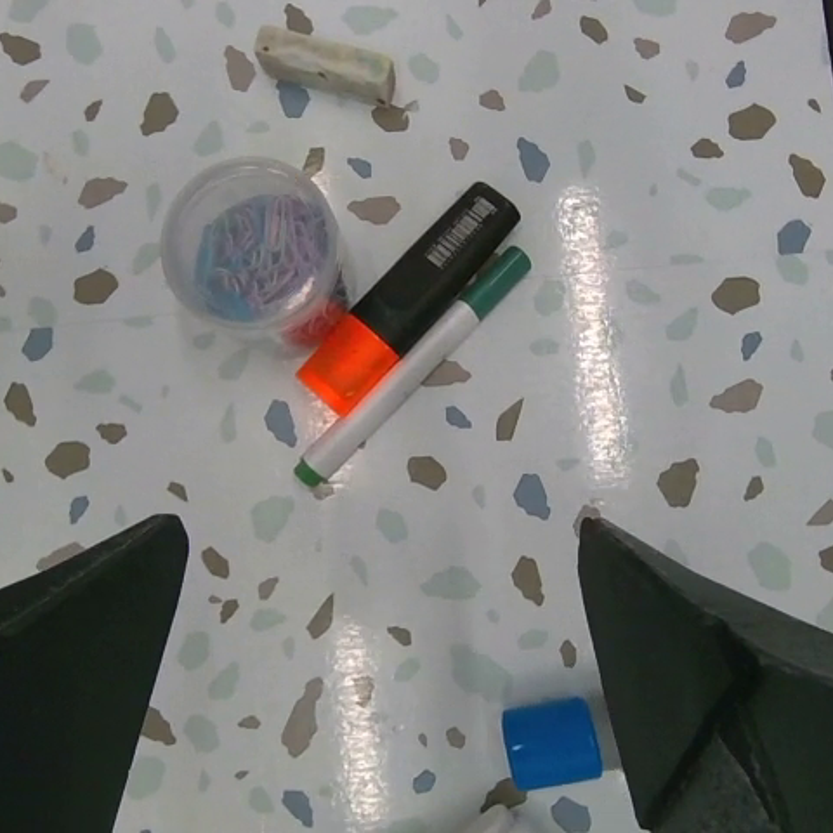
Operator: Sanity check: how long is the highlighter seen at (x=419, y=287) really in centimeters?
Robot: I'd put the highlighter seen at (x=419, y=287) at 10.4 centimeters.
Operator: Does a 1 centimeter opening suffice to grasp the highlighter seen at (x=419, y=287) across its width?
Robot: Nope
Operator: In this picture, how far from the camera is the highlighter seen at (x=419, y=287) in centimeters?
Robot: About 25.6 centimeters from the camera.
